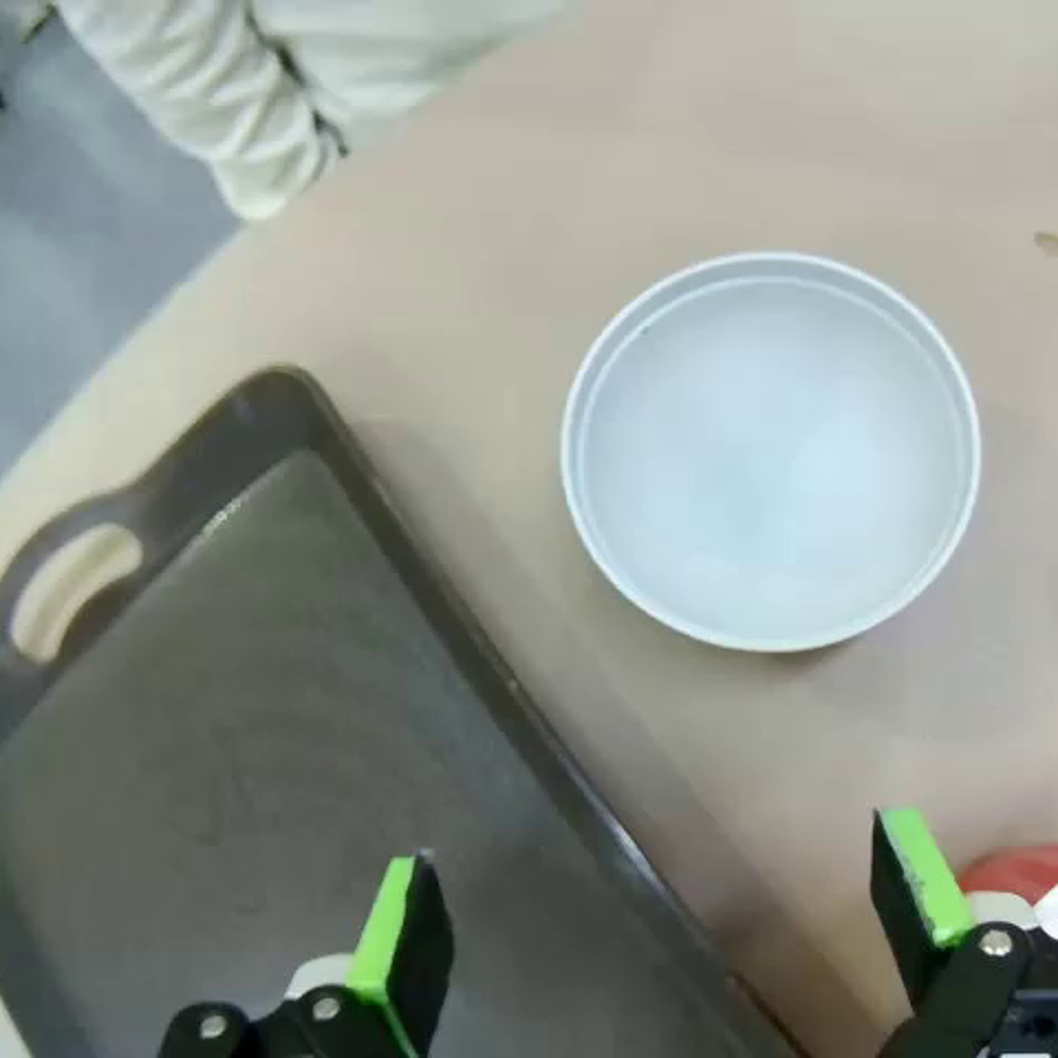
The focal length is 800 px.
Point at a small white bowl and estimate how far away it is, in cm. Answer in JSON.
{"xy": [774, 450], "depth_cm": 25.2}
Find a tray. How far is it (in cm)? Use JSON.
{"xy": [170, 810], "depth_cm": 25.8}
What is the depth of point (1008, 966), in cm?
8.1
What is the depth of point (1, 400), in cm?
150.3
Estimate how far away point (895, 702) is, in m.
0.230
